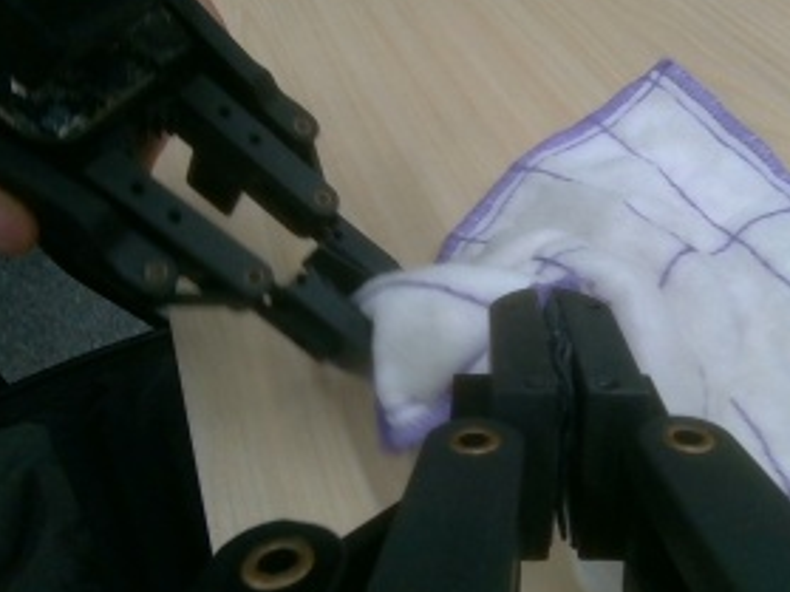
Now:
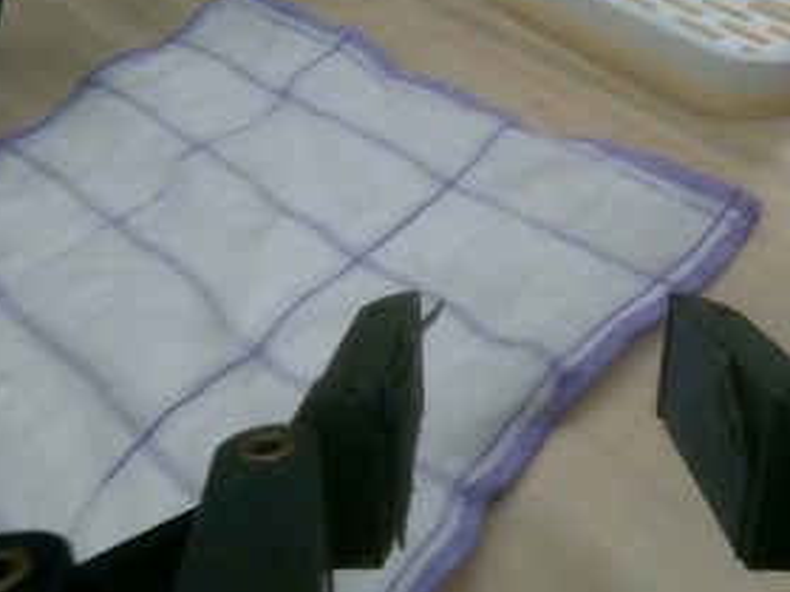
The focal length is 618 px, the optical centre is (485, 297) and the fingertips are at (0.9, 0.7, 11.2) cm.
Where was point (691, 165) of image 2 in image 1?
out of view
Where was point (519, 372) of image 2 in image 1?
out of view
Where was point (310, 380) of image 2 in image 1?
out of view
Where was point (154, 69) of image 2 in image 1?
[589, 158]
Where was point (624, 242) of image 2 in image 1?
out of view
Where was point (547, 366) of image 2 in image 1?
out of view
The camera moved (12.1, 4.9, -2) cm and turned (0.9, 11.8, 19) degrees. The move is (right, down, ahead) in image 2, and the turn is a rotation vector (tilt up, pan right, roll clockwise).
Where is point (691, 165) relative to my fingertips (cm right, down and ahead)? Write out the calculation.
Match in image 1: out of view, so can't triangulate
Depth: about 22.3 cm
Right of the camera = (x - centre x) * depth / focal length = (691 - 485) * 22.3 / 618 = 7.4 cm
Down from the camera = (y - centre y) * depth / focal length = (165 - 297) * 22.3 / 618 = -4.8 cm
Offset = (right, down, depth) - fingertips = (7.4, -4.8, 22.3) - (0.9, 0.7, 11.2) = (6.5, -5.5, 11.1) cm
If I closed now, would that point be between the fingertips? no
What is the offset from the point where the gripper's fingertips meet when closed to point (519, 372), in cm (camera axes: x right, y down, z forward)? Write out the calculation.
Match in image 1: out of view, so can't triangulate
Depth: about 18.1 cm
Right of the camera = (x - centre x) * depth / focal length = (519 - 485) * 18.1 / 618 = 1.0 cm
Down from the camera = (y - centre y) * depth / focal length = (372 - 297) * 18.1 / 618 = 2.2 cm
Offset = (right, down, depth) - fingertips = (1.0, 2.2, 18.1) - (0.9, 0.7, 11.2) = (0.1, 1.5, 6.9) cm
If I closed now, would that point be between the fingertips? no
